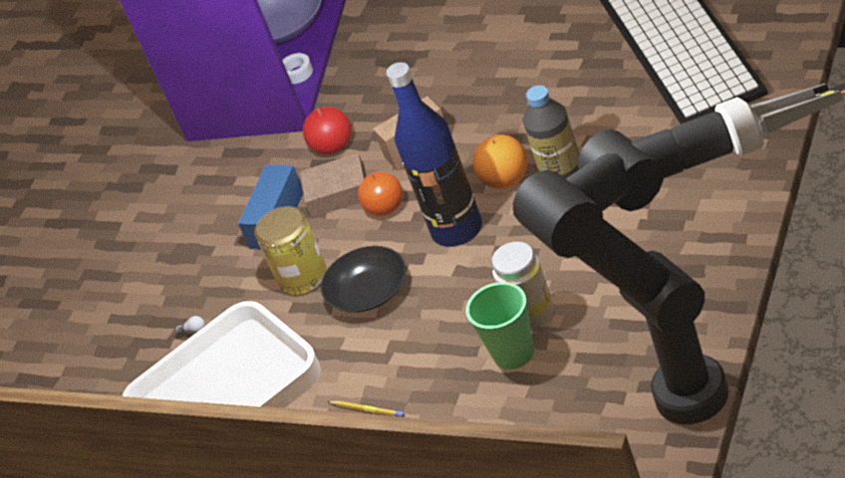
### Range to the surface at (279, 70)? Tell me briefly.
Roughly 3.2 m from the viewpoint.

### Tell me how far it is between the jar near (525, 277) and the surface at (836, 74). Tell me briefly.
Looks like 1.8 m.

### How far away does the jar near (525, 277) sit from the point where this was shot? Tell me briefly.
Close to 2.8 m.

### Camera distance of the surface at (568, 389)? Tell me briefly.
2.8 m from the camera.

### For this image, is the bulb near (191, 326) less than 3.9 m away from the camera?
yes

### What's the camera's distance to the bottle near (550, 133)? Tell me briefly.
The camera is 3.0 m from the bottle near (550, 133).

### Quick check: how far is the surface at (254, 21) from the bulb near (191, 326)? Tell me briefly.
approx 0.5 m

